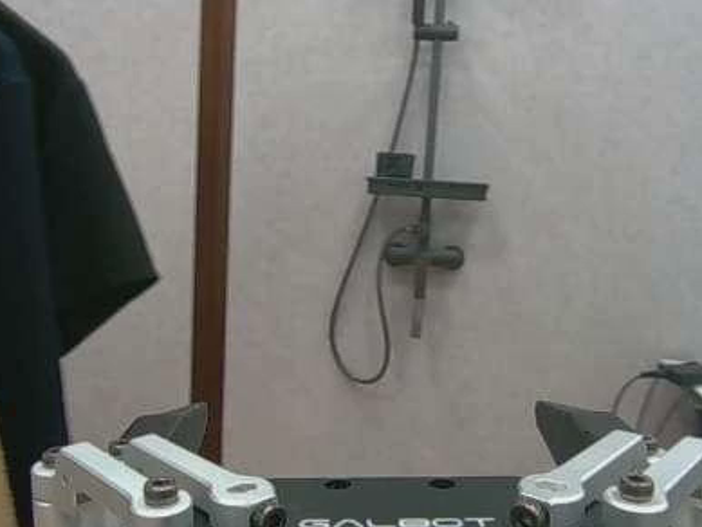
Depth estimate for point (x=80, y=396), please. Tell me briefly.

The distance from the camera to point (x=80, y=396) is 1.86 meters.

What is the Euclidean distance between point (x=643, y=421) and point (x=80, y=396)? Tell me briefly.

In the real scene, point (x=643, y=421) and point (x=80, y=396) are separated by 1.41 meters, point to point.

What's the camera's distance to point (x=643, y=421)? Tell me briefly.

The range from the camera to point (x=643, y=421) is 1.67 meters.

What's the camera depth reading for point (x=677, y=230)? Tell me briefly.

Point (x=677, y=230) has a depth from the camera of 1.64 meters.

